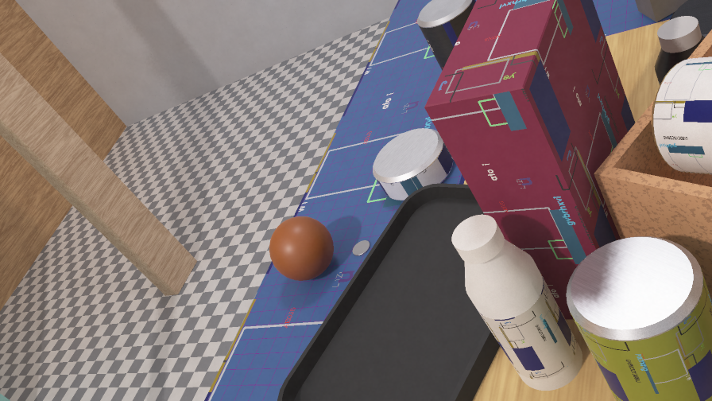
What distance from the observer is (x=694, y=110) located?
40.8 centimetres

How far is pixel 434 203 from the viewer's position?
0.70m

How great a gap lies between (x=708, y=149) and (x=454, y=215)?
0.964ft

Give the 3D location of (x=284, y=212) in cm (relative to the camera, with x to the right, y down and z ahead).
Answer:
(-24.8, 4.3, 239.8)

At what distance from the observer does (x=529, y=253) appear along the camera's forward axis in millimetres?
484

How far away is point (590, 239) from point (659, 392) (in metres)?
0.10

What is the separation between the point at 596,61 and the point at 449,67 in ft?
0.40

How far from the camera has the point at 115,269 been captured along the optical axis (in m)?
2.73

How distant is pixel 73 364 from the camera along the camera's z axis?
2.38 metres

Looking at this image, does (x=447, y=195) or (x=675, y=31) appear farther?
(x=447, y=195)

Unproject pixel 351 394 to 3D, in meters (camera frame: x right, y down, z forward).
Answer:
(-0.004, 0.162, 0.576)

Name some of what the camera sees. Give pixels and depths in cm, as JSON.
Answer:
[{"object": "box", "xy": [535, 126], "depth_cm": 39.7}, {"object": "coin", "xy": [361, 247], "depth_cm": 71.7}, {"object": "ball", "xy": [301, 248], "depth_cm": 68.1}, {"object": "can", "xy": [412, 162], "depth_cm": 72.2}]

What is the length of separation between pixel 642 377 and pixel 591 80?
7.98 inches

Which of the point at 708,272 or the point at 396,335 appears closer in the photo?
the point at 708,272

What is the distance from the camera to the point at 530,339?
455 millimetres

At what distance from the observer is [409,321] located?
603 mm

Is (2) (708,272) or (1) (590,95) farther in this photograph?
(1) (590,95)

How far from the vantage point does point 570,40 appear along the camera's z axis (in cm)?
44.8
